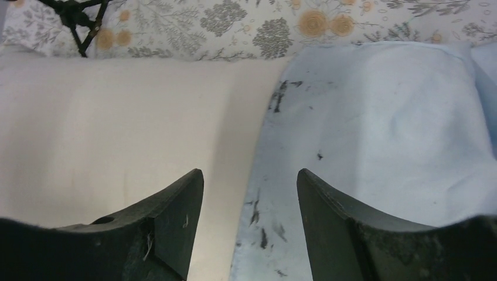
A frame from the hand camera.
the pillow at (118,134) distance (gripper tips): 16 cm.
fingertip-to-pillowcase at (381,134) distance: 11 cm.
